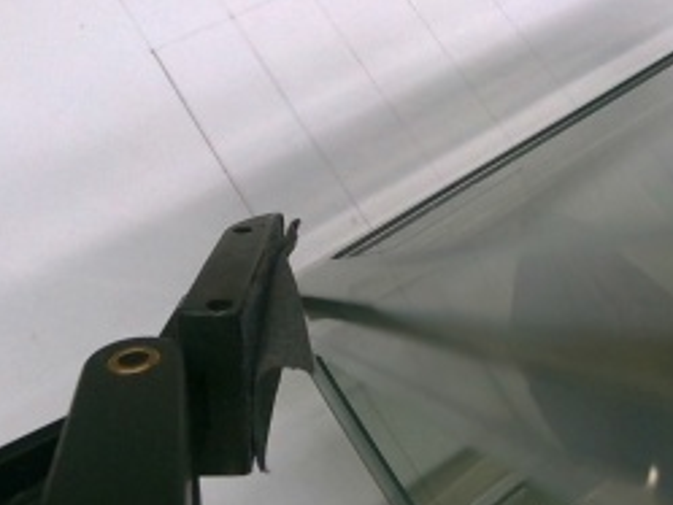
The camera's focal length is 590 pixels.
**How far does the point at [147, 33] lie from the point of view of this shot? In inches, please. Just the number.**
7.9

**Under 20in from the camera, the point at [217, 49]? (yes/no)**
yes

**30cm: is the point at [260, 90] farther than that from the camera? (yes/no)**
no

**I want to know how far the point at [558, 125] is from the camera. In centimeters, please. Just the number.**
20.4

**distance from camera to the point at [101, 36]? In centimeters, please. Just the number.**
19.9

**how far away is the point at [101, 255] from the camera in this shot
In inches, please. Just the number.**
7.1

